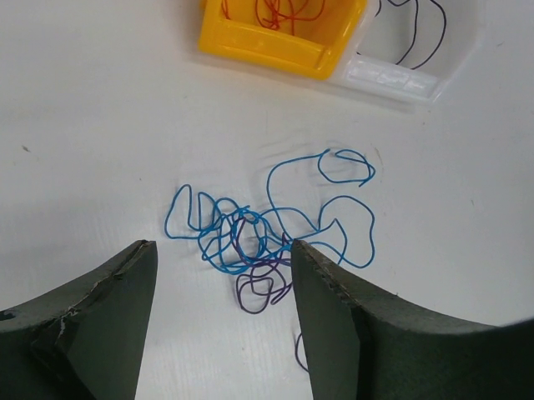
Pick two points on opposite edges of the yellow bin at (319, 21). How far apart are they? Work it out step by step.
Actual span ≈ 12.4 cm
Opposite edges: (199, 39), (349, 39)
Span in the image = 349 - 199 = 150 px
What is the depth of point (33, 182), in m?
0.28
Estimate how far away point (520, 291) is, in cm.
39.1
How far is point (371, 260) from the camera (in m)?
0.35
